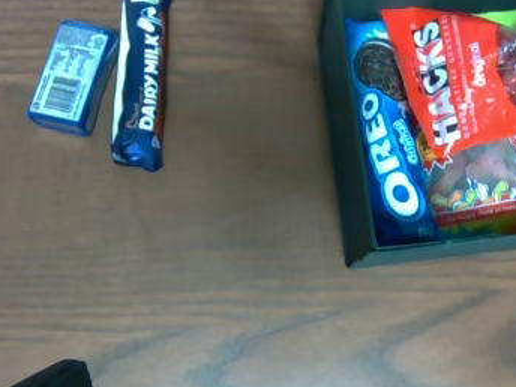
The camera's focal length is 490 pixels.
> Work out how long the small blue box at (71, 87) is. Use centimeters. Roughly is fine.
8 centimeters.
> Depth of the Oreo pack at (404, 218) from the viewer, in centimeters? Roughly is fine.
31 centimeters.
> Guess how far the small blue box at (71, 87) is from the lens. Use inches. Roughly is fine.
13 inches.
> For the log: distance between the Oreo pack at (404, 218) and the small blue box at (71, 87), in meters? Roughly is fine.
0.24 meters.
